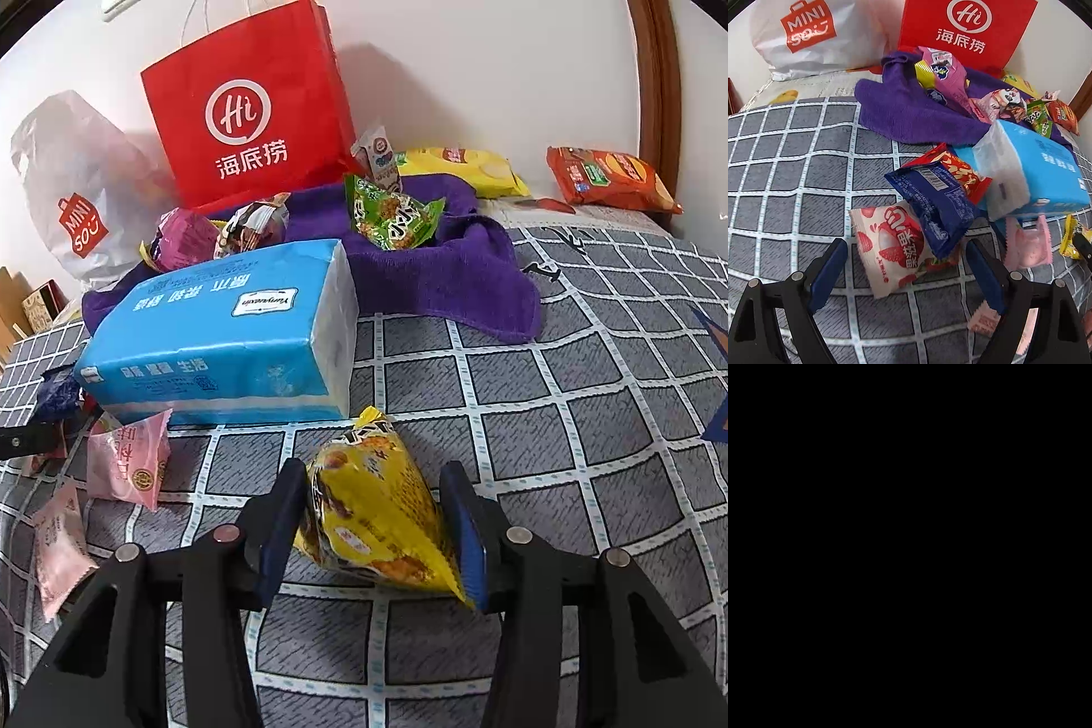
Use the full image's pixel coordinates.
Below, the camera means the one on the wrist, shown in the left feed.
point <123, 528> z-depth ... 129 millimetres
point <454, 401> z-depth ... 154 millimetres
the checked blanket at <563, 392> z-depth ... 144 millimetres
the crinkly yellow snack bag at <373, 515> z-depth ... 90 millimetres
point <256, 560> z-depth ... 67 millimetres
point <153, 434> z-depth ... 148 millimetres
